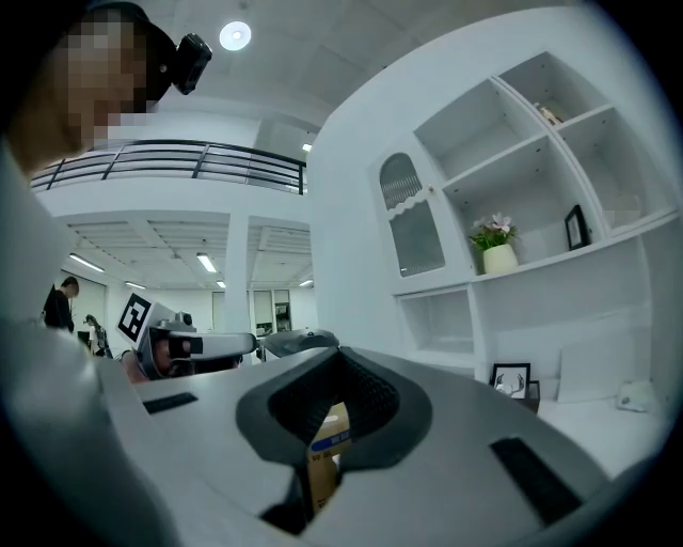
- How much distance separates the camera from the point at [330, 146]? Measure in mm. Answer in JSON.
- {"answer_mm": 1671}
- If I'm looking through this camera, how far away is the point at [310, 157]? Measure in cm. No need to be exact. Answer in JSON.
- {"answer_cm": 225}
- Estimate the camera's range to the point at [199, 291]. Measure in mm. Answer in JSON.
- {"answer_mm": 3811}
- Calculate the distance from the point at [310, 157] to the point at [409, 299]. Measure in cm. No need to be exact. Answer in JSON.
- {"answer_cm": 262}
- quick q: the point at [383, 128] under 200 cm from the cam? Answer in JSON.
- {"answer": true}
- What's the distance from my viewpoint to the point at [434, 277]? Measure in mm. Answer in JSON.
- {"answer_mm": 480}
